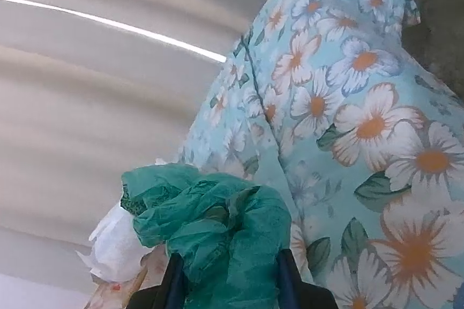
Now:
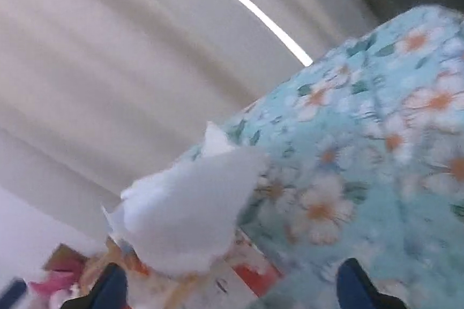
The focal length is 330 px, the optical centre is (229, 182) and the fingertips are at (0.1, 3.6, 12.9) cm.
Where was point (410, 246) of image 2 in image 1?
[294, 189]
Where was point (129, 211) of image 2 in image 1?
[97, 247]
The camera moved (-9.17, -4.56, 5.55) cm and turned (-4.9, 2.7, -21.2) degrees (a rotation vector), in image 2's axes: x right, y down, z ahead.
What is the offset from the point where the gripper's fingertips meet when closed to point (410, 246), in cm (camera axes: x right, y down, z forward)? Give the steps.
Same point in image 1: (294, 189)
Lens distortion: too large to triangulate
Depth ~ 20.9 cm
Right of the camera ~ 13.0 cm
Down from the camera ~ 4.6 cm
From the fingertips = (right, down, depth) - fingertips = (13.0, 4.6, 20.9) - (0.1, 3.6, 12.9) = (12.9, 1.0, 8.0) cm
Between the fingers? no
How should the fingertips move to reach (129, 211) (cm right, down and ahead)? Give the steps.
Same point in image 1: (97, 247)
Lens distortion: too large to triangulate
Depth ~ 28.4 cm
Right of the camera ~ -8.9 cm
Down from the camera ~ 2.5 cm
From the fingertips = (right, down, depth) - fingertips = (-8.9, 2.5, 28.4) - (0.1, 3.6, 12.9) = (-9.0, -1.1, 15.5) cm
Between the fingers? no
